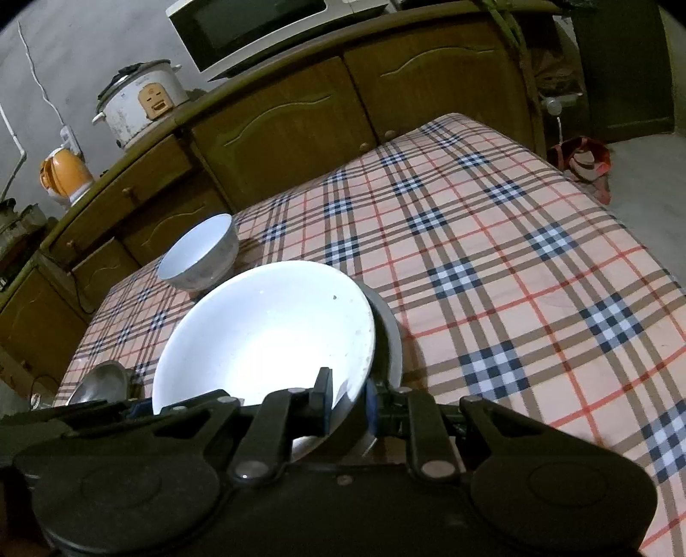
> Pixel <124, 233> is further than pixel <579, 345> by how much? Answer in meters. A rough figure will do.
0.58
> Distance of pixel <351, 65> from the lens? Answer in meters. A rough figure will do.
0.50
> nearer the camera? pixel <335, 149> or pixel <203, 311>
pixel <203, 311>
> Give the depth of pixel <325, 241> relative to the camera. Answer in meters. A rough figure will do.
0.39
> In the actual world, pixel <325, 241> is how far from pixel <335, 149>? Answer in meters. A rough figure will do.
0.35
